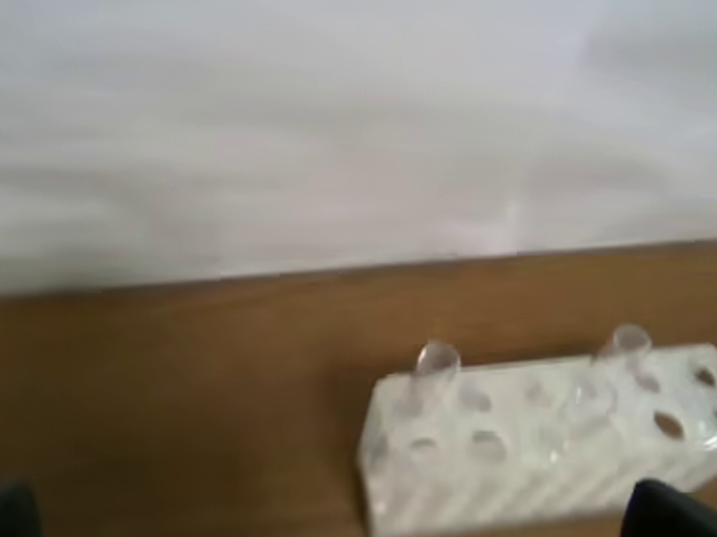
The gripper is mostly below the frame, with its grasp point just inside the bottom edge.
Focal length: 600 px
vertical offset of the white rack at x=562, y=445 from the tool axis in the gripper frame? Down by 10.8 cm.
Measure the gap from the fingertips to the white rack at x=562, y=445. 20.9 cm.
